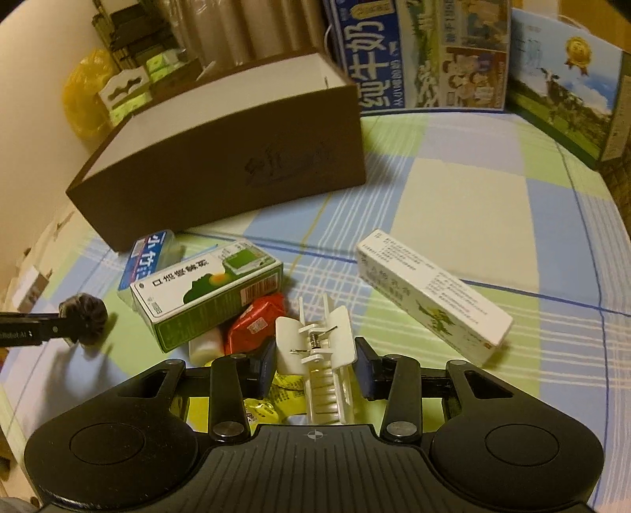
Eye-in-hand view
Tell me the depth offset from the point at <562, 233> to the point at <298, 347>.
-8.4 cm
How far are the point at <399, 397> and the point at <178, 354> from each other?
21.5 cm
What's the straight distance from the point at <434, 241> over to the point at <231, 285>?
17.7 cm
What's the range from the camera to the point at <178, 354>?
22.9 cm
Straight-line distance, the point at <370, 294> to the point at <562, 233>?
21.9 cm
